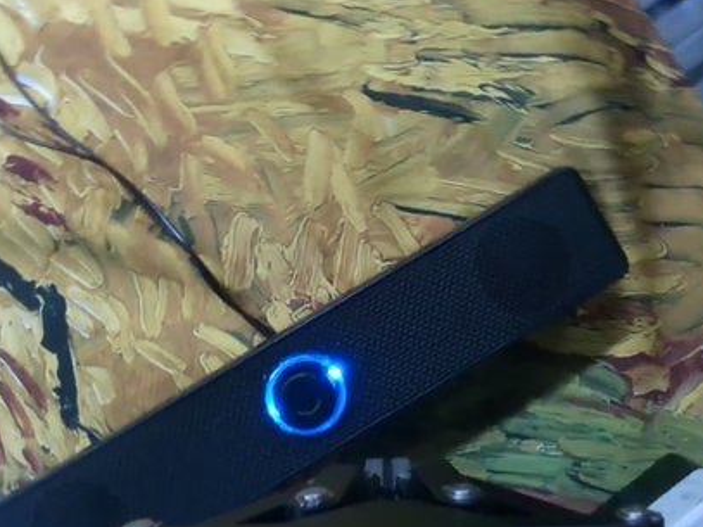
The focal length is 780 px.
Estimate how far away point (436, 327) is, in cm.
35.2
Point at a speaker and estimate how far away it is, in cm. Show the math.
Position in the image: (510, 273)
Opposite edges: (266, 344), (331, 452)
Apparent size = √((331 − 266)² + (452 − 344)²) = 126 px
True size ≈ 5.7 cm
Depth = focal length × true size / apparent size = 780 × 5.7 / 126 = 35.3 cm
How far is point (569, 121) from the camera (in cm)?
40.8
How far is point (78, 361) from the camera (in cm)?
39.9
